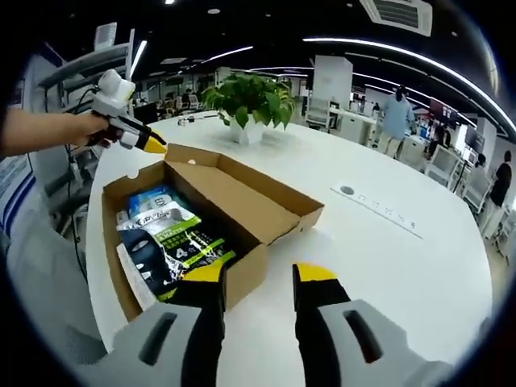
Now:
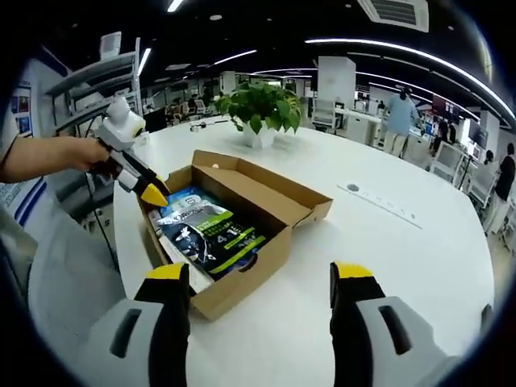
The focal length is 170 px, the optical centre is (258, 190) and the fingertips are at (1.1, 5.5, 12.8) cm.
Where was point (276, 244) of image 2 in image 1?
[247, 263]
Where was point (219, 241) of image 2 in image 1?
[178, 255]
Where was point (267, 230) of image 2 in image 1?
[238, 244]
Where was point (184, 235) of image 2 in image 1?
[141, 245]
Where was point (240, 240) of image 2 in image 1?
[203, 256]
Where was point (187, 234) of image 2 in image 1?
[144, 244]
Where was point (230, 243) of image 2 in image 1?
[190, 260]
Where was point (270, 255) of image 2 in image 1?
[239, 276]
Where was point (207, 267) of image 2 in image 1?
[158, 289]
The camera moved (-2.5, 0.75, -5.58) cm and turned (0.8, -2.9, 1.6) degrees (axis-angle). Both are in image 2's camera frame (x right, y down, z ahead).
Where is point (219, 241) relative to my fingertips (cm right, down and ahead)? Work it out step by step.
Match in image 1: (178, 255)
Lens distortion: too large to triangulate
Depth ≈ 22.6 cm
Right of the camera ≈ -5.4 cm
Down from the camera ≈ 7.0 cm
From the fingertips = (right, down, depth) - fingertips = (-5.4, 7.0, 22.6) - (1.1, 5.5, 12.8) = (-6.5, 1.5, 9.8) cm
Between the fingers? no
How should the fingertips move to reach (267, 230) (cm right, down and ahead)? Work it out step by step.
Match in image 1: (238, 244)
Lens distortion: small
Without the rotation = (238, 244) rotated by (-0.8, 2.9, -1.6) degrees = (248, 247)
Parallax in x = 248 - 267 = -19 px
Pixels from centre = 248 - 258 = -10 px
Depth = (focal length · move right - pixels from centre · move ahead) / parallax = (170 · (-2.5) - (-10) · (-5.58)) / (-19) = (-425 - 55.8) / (-19) = -480.8 / (-19) = 25.3 cm
Right of the camera = (x - centre x) · depth / focal length = (267 - 258) · 25.3 / 170 = 1.3 cm
Down from the camera = (y - centre y) · depth / focal length = (230 - 190) · 25.3 / 170 = 6.0 cm
From the fingertips = (right, down, depth) - fingertips = (1.3, 6.0, 25.3) - (1.1, 5.5, 12.8) = (0.2, 0.5, 12.5) cm
Between the fingers? no
